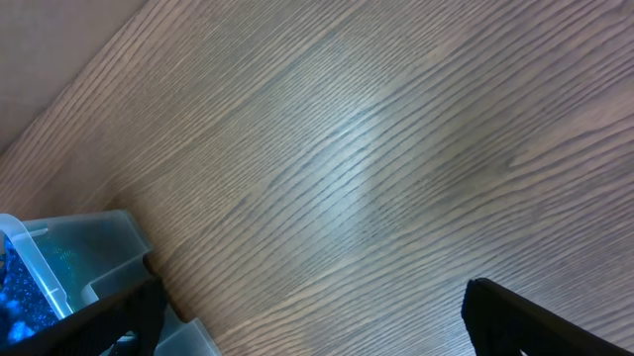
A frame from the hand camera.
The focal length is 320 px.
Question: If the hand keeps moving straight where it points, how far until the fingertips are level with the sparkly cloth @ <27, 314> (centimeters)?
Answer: That'd be 14.9 centimeters.

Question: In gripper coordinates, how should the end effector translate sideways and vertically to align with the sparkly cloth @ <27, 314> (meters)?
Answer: It's 0.275 meters left and 0.176 meters down.

